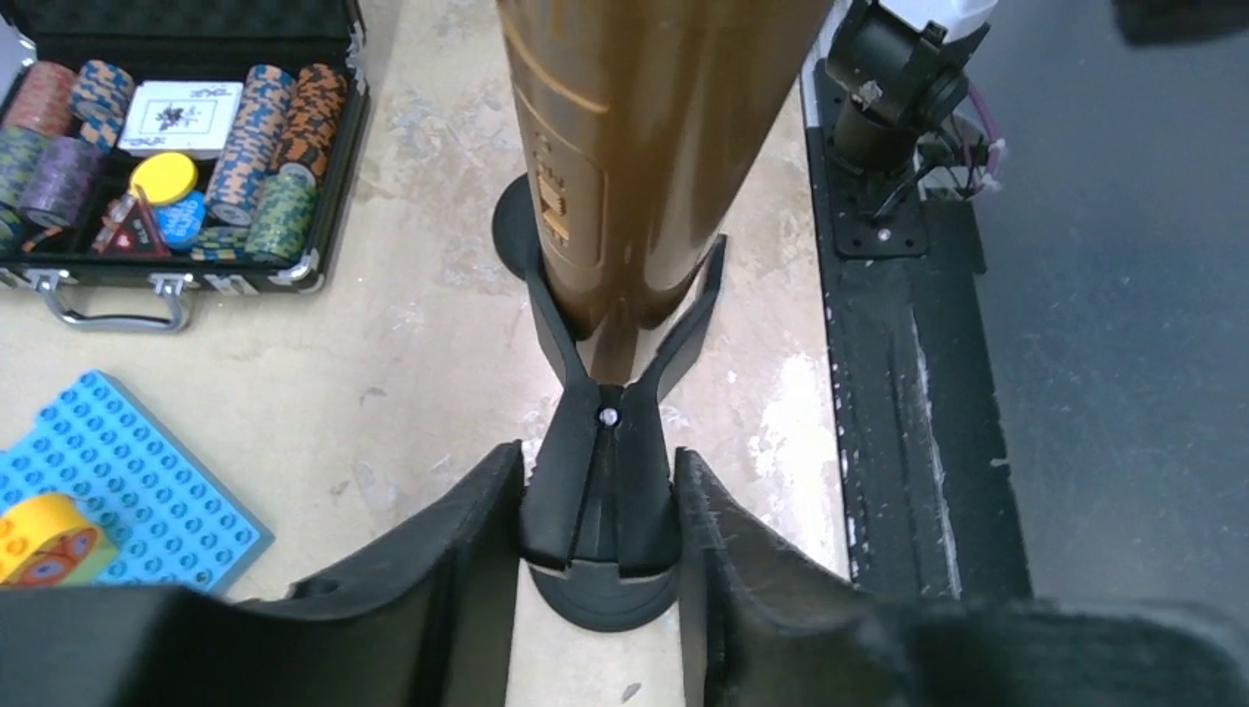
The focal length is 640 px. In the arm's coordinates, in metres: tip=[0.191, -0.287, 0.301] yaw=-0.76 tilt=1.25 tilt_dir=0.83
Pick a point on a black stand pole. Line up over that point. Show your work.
Black stand pole: at (600, 530)
Spot straight below the gripper: (600, 462)
Error right in the picture ~ 0.002 m
Error up in the picture ~ -0.018 m
Picture right, in the arm's axes = (cos(yaw), sin(yaw)) = (cos(-0.76), sin(-0.76)) = (0.725, -0.689)
Picture up, in the arm's axes = (-sin(yaw), cos(yaw)) = (0.689, 0.725)
Move = error right * picture right + error up * picture up = 0.002 * (0.725, -0.689) + (-0.018) * (0.689, 0.725) = (-0.011, -0.014) m
Target = tip + move = (0.191, -0.287) + (-0.011, -0.014) = (0.180, -0.301) m
Length of the move = sqrt((-0.011)**2 + (-0.014)**2) = 0.018 m
Lined up already (within 0.02 m)? 0.018 < 0.02, so yes
